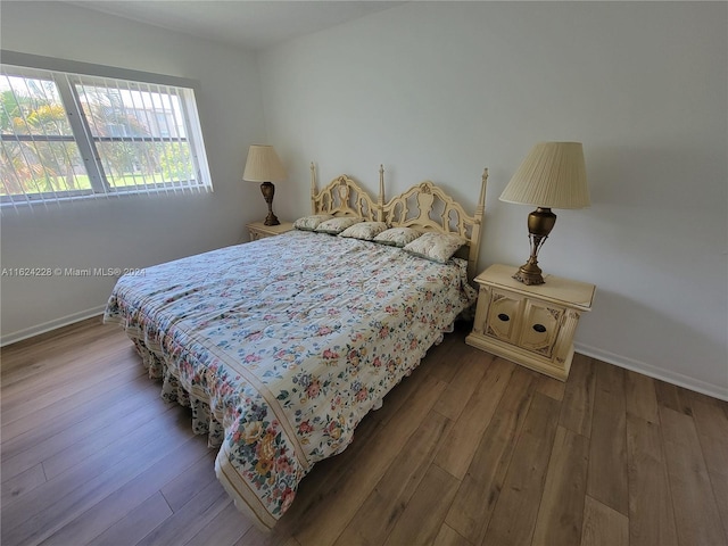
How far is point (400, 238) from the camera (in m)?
2.357
